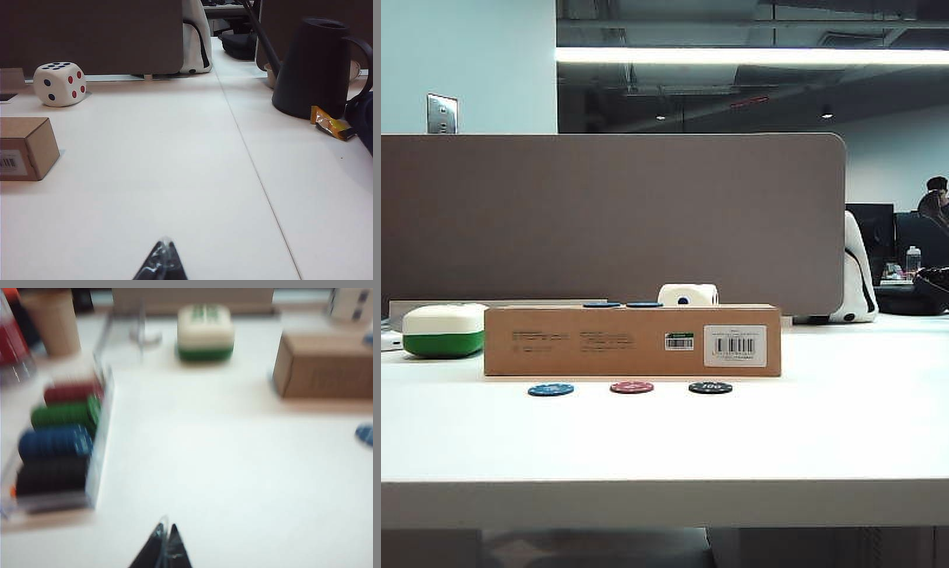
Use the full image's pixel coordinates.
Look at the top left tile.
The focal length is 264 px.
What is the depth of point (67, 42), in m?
0.696
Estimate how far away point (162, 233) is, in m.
0.285
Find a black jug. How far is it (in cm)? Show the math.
Location: (315, 64)
Edge pixels: (291, 115), (313, 18)
Apparent size = √((313 - 291)² + (115 - 18)²) = 99 px
True size ≈ 18.4 cm
Depth = focal length × true size / apparent size = 264 × 18.4 / 99 = 49.1 cm
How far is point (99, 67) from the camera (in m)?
0.733
